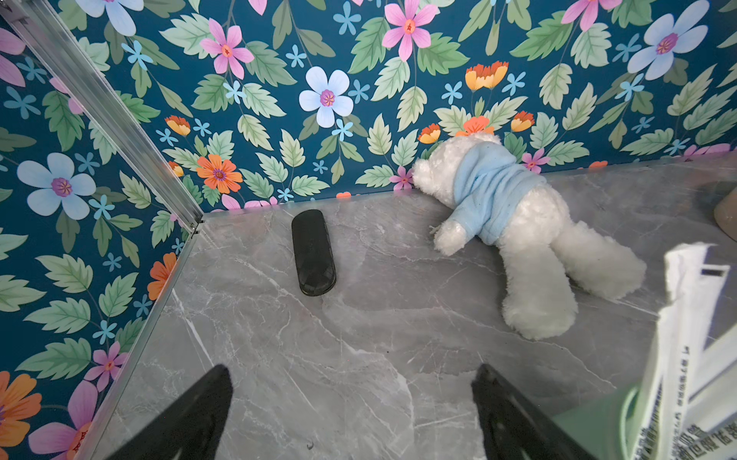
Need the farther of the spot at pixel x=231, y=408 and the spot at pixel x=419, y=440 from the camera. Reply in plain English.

The spot at pixel x=231, y=408 is farther.

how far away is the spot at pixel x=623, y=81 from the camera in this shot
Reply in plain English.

It's about 39.4 cm away.

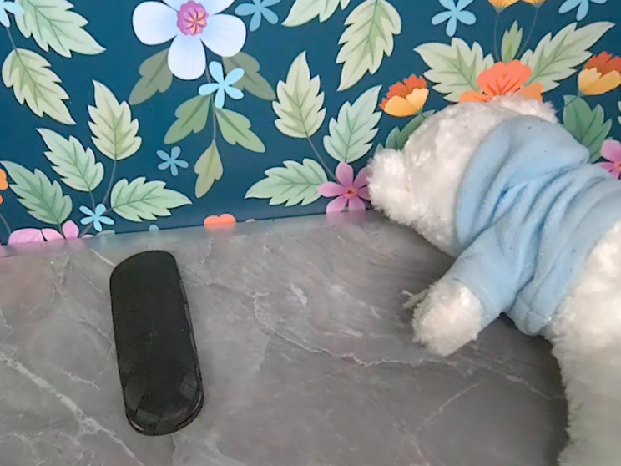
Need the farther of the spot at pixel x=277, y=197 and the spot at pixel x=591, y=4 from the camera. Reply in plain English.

The spot at pixel x=277, y=197 is farther.

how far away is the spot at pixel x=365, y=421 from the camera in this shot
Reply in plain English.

It's about 39.4 cm away.

